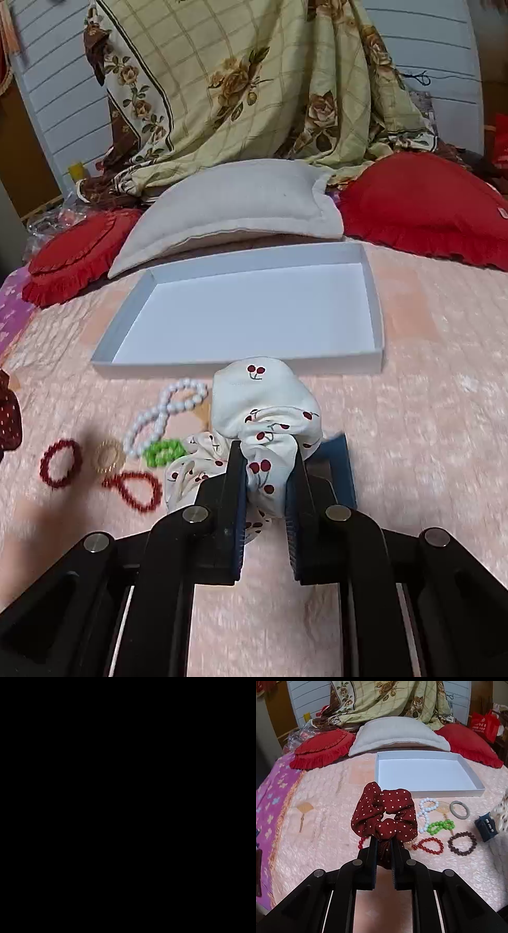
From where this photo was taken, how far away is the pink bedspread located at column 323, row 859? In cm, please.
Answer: 23.4 cm
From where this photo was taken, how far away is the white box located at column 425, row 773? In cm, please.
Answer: 38.1 cm
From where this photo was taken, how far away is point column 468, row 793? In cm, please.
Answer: 29.9 cm
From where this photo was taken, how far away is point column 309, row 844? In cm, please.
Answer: 25.7 cm
